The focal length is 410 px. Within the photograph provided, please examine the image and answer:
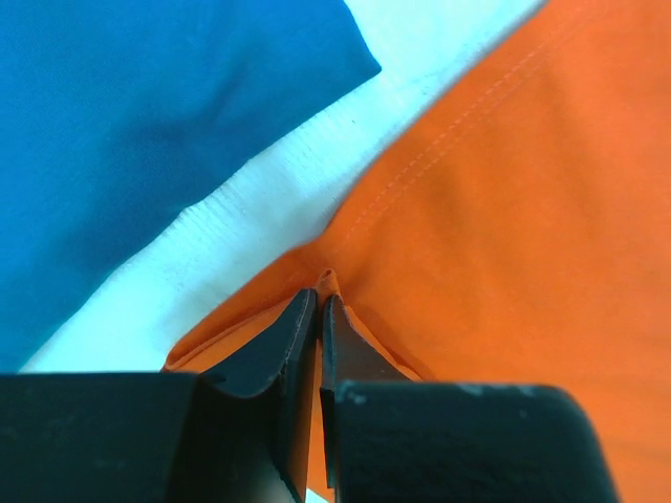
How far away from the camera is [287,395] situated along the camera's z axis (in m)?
0.072

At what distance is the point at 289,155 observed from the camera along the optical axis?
0.520ft

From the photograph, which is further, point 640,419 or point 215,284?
point 640,419

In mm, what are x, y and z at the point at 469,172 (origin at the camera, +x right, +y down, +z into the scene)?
(56, -35, 170)

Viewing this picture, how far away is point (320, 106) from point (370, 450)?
131 millimetres

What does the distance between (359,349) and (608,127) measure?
15.6 cm

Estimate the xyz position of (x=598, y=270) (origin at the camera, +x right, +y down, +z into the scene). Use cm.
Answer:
(12.8, 0.7, 19.8)

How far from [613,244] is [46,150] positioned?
9.00 inches

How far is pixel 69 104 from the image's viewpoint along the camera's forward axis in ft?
0.360

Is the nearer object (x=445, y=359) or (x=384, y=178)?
(x=384, y=178)

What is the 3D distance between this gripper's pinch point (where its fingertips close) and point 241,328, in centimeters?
4.5

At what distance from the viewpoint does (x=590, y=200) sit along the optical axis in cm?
18.3

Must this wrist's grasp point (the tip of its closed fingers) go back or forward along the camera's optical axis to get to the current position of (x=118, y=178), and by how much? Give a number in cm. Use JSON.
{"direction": "back", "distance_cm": 2.9}

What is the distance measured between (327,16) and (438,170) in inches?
2.90

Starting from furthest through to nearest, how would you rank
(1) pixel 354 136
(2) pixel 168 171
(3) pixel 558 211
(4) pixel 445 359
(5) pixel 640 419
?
(5) pixel 640 419 → (4) pixel 445 359 → (3) pixel 558 211 → (1) pixel 354 136 → (2) pixel 168 171

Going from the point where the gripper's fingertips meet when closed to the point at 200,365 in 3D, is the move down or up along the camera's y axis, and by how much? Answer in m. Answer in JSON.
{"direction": "down", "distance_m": 0.029}

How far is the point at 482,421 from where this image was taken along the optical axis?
3.1 cm

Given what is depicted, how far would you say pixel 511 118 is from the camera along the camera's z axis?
0.164m

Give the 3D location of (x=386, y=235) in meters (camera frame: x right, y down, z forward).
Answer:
(0.022, -0.009, 0.175)

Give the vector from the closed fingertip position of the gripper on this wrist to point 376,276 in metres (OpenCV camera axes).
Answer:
(0.024, -0.008, 0.032)

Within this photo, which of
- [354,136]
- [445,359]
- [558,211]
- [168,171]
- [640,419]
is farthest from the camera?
[640,419]

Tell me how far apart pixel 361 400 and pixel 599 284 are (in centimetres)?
21.3

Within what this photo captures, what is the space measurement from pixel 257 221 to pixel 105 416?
0.138m

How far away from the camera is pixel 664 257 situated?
0.658ft

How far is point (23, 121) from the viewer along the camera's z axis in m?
0.109

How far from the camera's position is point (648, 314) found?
0.698 ft
